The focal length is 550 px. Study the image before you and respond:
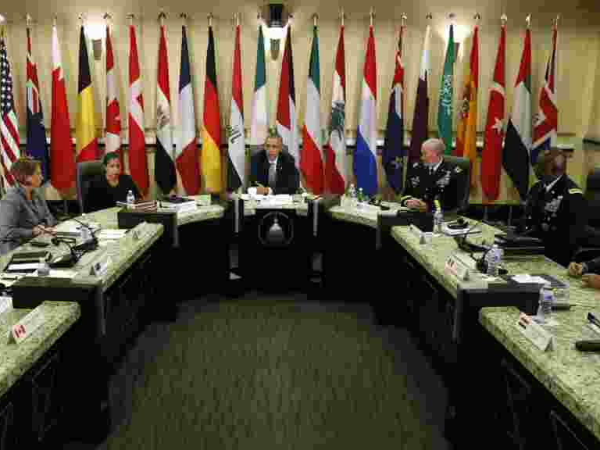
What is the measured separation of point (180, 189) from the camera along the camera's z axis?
6.28 m

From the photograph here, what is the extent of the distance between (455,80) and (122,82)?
12.1 feet

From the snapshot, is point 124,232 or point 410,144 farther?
point 410,144

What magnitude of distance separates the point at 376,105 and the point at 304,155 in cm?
96

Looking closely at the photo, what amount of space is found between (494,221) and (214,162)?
3.27 m

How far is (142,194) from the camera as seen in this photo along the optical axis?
6.10 meters

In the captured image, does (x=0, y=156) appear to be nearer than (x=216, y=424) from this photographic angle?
No

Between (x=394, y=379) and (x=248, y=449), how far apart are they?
42.9 inches

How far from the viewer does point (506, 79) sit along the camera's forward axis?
6144mm

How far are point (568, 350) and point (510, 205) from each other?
466 cm

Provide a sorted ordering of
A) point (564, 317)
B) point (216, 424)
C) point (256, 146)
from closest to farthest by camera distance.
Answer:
1. point (564, 317)
2. point (216, 424)
3. point (256, 146)

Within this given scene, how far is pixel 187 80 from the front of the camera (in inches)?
234

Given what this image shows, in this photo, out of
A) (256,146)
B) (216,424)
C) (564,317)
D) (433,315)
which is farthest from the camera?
(256,146)

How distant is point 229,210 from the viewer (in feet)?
15.1

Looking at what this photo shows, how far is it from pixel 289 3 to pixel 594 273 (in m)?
4.24

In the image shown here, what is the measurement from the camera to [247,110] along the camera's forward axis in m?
6.22

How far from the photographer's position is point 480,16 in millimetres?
5992

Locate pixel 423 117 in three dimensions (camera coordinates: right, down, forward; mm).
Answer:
(1328, -1160, 5994)

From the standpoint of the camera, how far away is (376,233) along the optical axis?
4.11 meters

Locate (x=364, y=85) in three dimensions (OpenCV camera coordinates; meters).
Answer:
(0.69, -1.49, 5.92)

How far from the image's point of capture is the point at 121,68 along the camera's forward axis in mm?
6090

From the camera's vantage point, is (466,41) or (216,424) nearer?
(216,424)

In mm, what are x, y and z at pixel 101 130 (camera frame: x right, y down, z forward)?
(-2214, -1061, 6170)
